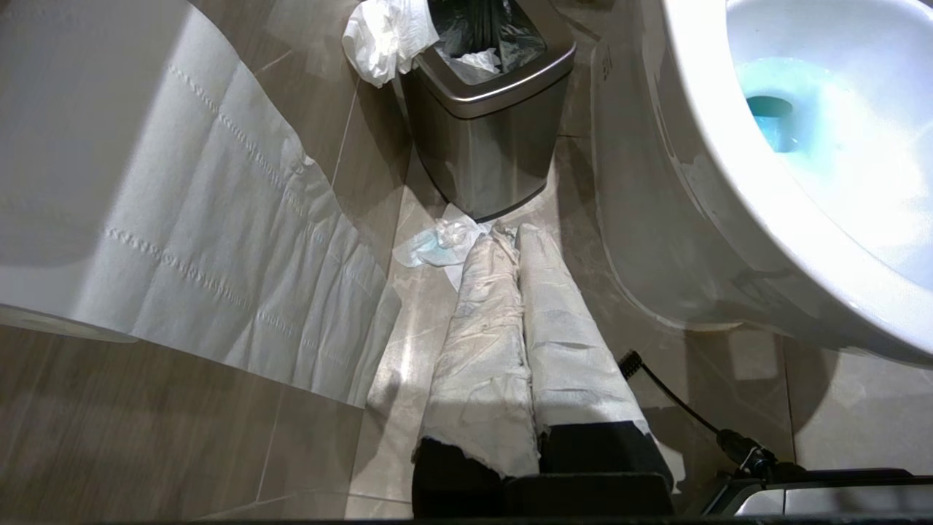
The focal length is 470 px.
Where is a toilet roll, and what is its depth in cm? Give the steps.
Position in the image: (183, 245)
Edge pixels: (156, 342), (227, 42)
Span in pixels = sqrt((227 - 156)^2 + (342 - 42)^2) = 308 px
Physical span ≈ 10.5 cm
Distance from the camera = focal length * physical span / span in pixels = 470 * 10.5 / 308 = 16.0 cm
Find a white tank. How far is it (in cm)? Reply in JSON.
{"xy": [766, 206], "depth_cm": 33.4}
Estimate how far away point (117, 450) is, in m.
0.254
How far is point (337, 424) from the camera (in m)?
0.608
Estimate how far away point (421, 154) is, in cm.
75.0
